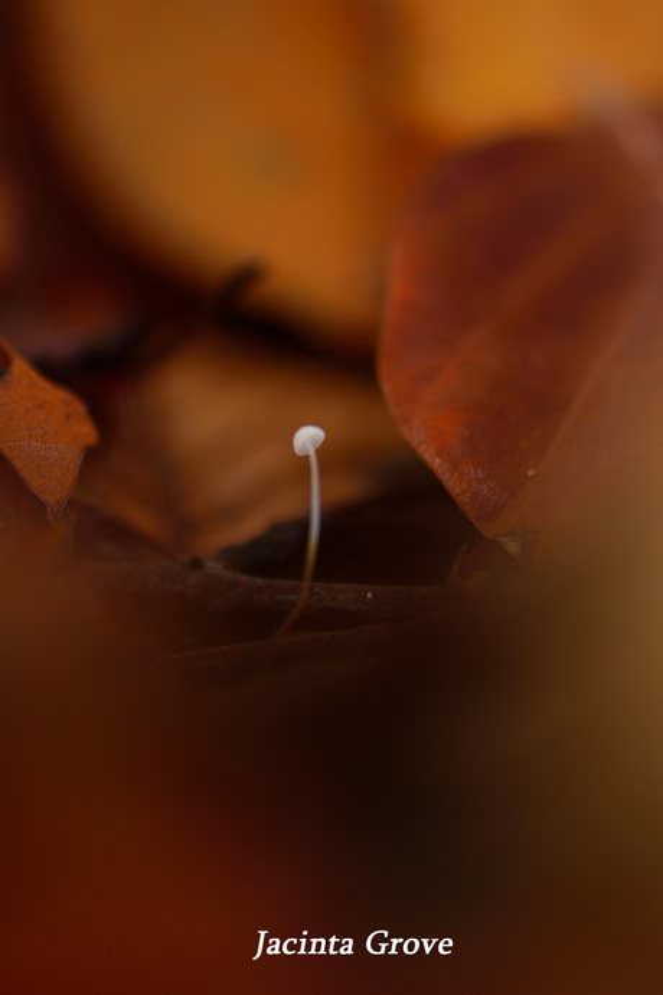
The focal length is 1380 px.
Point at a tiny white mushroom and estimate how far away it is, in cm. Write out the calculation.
Pixel: (307, 449)
Edge pixels: (281, 635), (313, 426)
Apparent size = √((313 − 281)² + (635 − 426)²) = 211 px
Physical size ≈ 2.5 cm
Depth = focal length × physical size / apparent size = 1380 × 2.5 / 211 = 16.4 cm
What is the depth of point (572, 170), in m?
0.19
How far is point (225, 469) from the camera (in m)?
0.18
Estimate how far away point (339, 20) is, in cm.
19.8
